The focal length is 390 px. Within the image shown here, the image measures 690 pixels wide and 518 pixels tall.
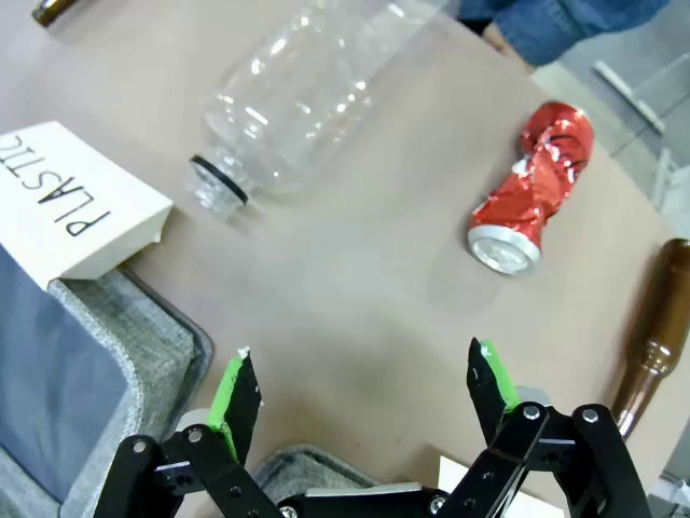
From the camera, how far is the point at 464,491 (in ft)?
0.227

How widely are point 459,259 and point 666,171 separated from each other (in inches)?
82.83

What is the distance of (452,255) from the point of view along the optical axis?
0.251 meters

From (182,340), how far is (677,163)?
240.6cm

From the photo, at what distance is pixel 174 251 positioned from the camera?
21.9 cm

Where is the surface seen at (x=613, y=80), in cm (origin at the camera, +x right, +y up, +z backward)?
(131.6, 92.5, -148.0)

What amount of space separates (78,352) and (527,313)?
11.79 inches

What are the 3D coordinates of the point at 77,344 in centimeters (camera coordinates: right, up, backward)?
(-16.8, -4.8, -19.7)

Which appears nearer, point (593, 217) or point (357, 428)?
point (357, 428)

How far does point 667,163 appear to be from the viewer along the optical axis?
154.0 centimetres

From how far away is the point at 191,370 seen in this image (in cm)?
20.6

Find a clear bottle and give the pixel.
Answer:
(303,91)

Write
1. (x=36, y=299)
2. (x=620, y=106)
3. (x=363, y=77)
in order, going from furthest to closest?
(x=620, y=106)
(x=363, y=77)
(x=36, y=299)

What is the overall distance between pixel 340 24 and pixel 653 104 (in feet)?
6.743

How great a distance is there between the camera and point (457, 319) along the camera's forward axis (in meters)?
0.248

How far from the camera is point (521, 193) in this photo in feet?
0.757

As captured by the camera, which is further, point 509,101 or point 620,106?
point 620,106

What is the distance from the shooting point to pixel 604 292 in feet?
0.886
